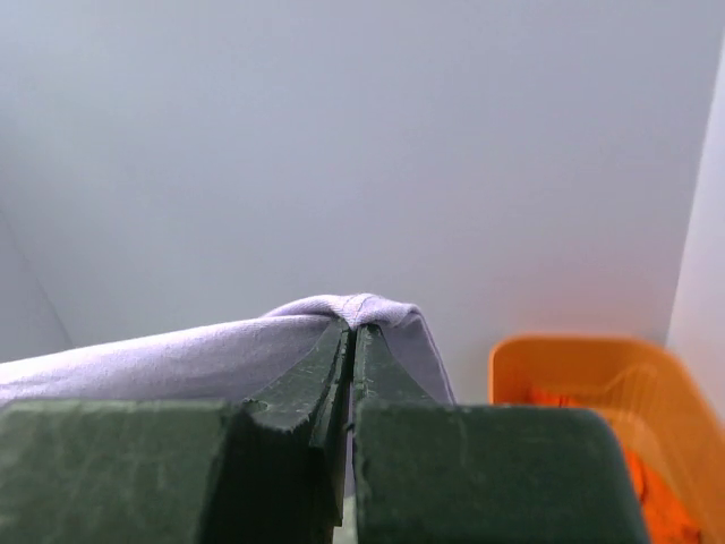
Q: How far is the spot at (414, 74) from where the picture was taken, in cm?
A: 60.0
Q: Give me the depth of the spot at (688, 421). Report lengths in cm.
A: 59.9
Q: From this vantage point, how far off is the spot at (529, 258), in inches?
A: 27.0
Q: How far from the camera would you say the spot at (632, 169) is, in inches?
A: 23.7
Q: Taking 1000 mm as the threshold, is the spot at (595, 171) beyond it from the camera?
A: No
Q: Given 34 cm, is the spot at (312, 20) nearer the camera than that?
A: No
